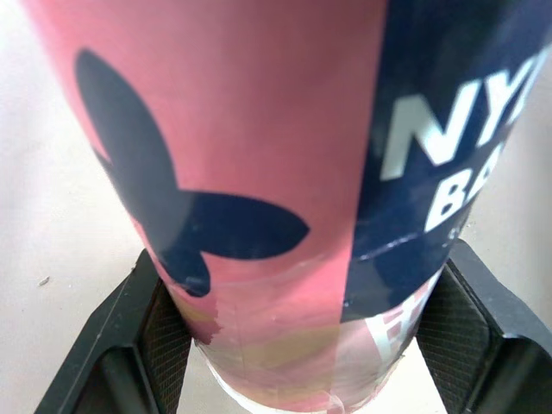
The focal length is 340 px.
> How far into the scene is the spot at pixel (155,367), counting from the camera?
63 mm, roughly.
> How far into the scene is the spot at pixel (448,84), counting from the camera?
39 mm, roughly.
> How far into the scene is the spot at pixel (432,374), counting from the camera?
73 mm, roughly.
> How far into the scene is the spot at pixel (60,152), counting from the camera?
140 mm, roughly.
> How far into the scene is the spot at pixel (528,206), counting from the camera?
130 mm, roughly.
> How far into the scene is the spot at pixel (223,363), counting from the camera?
71 mm, roughly.
